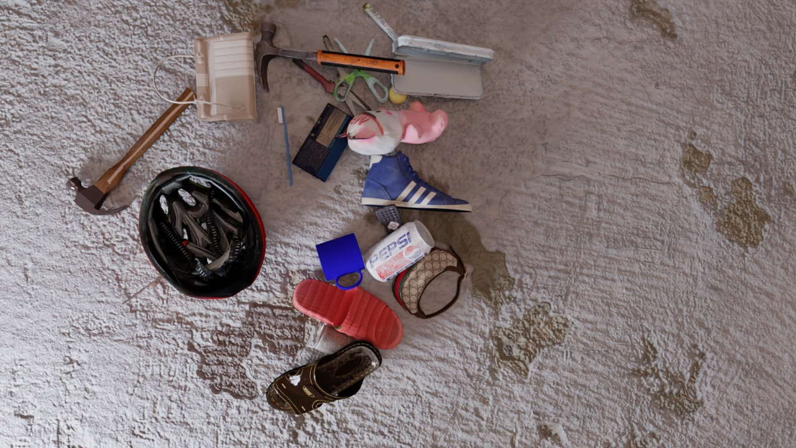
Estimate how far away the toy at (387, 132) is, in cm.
116.4
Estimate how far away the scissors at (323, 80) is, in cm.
120.5
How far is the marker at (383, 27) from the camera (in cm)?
122.7
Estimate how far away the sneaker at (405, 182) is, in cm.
120.6
